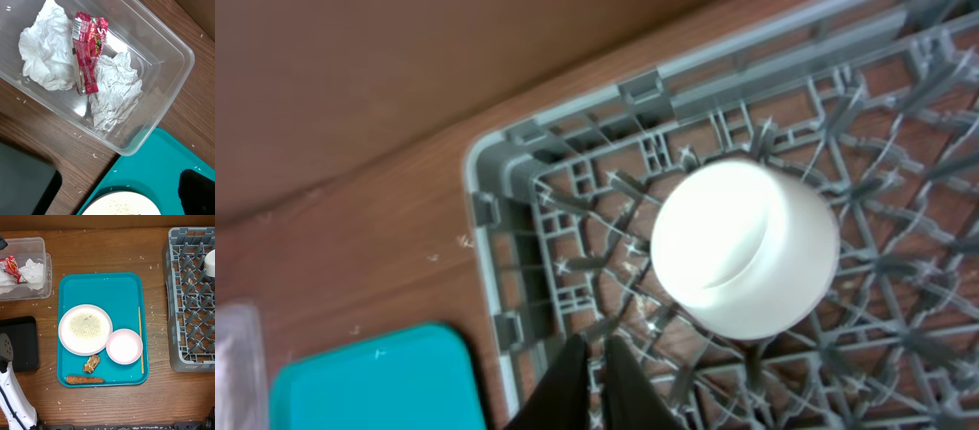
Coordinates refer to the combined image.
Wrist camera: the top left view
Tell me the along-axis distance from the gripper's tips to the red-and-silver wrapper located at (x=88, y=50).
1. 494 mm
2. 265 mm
2. 265 mm
